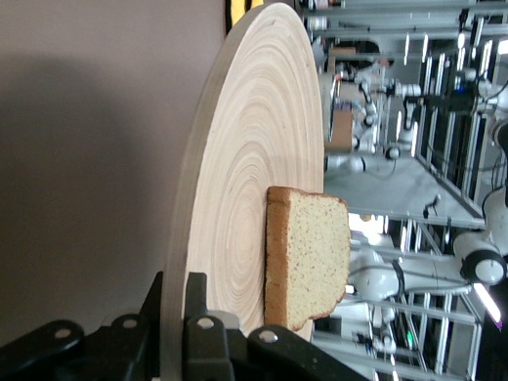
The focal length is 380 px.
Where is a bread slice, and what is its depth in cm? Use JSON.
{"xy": [309, 243], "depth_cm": 30.9}
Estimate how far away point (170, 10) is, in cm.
44.1
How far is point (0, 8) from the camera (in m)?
0.22
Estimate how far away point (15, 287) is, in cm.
24.7
